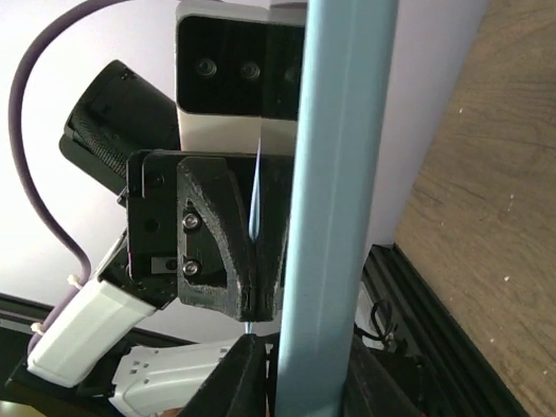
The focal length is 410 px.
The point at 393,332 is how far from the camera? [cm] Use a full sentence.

From the lens, the point at 393,332 is about 51.5 cm away.

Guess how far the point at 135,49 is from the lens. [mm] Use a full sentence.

The range from the camera to the point at 135,49 is 594 mm.

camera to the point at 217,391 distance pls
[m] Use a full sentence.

The point at 217,391 has a depth from the camera of 0.065 m.

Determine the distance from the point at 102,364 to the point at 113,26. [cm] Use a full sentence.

The real-world distance between the point at 102,364 and the point at 113,26 is approximately 44.7 cm.

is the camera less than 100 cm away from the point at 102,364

Yep

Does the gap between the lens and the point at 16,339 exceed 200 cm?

Nope

